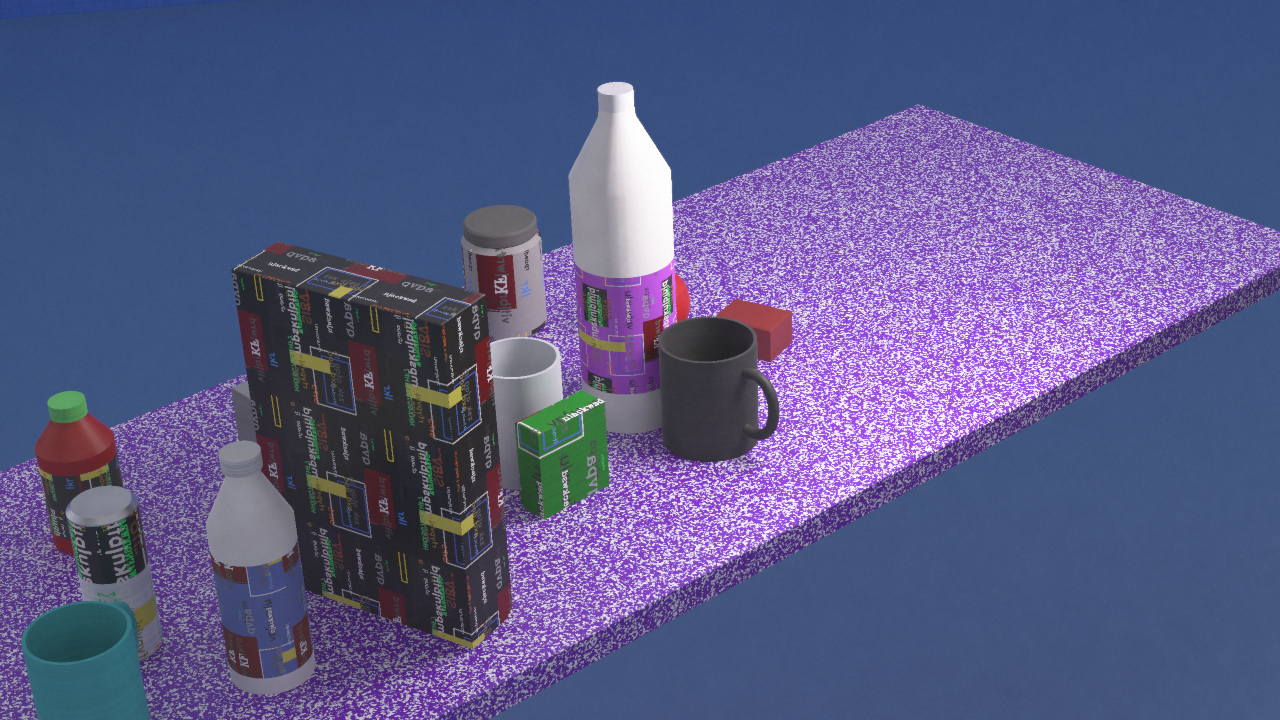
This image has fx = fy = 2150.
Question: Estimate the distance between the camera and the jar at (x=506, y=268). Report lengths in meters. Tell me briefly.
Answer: 2.04 m.

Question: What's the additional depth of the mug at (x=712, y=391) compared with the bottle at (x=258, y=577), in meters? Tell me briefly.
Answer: Something like 0.28 m.

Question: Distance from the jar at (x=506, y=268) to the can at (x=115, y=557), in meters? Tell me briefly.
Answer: Roughly 0.56 m.

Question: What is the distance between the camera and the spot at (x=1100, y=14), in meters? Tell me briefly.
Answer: I'd estimate 4.81 m.

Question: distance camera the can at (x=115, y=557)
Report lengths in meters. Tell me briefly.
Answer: Roughly 1.60 m.

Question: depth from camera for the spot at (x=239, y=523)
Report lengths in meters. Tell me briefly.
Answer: 1.54 m, roughly.

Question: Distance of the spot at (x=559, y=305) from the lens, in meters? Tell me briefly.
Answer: I'd estimate 2.14 m.

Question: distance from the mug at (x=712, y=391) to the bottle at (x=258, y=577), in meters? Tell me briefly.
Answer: Roughly 0.46 m in a straight line.

